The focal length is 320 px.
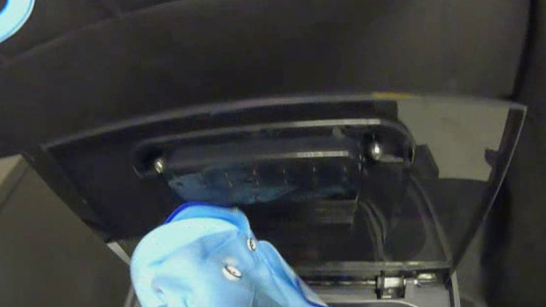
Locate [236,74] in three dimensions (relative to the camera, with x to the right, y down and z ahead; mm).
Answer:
(-76, -204, 690)

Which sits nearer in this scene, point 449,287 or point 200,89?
point 449,287

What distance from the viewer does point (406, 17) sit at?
23.28 inches

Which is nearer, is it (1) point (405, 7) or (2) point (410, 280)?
(2) point (410, 280)

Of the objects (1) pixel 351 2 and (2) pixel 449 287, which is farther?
(1) pixel 351 2

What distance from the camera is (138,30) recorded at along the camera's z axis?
591mm

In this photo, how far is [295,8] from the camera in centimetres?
58.7

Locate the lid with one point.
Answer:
(300, 168)

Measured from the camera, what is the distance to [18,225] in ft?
0.678

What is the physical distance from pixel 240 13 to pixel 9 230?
23.12 inches

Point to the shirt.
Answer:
[226, 287]

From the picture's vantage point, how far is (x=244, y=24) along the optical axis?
0.608 meters

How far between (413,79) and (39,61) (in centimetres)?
90.6

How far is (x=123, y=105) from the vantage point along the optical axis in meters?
0.720

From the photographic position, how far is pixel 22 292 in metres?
0.185

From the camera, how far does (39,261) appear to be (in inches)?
8.57

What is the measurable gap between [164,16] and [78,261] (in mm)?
555

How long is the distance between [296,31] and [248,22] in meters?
0.101

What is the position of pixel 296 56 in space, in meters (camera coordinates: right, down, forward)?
(0.057, -0.244, 0.667)
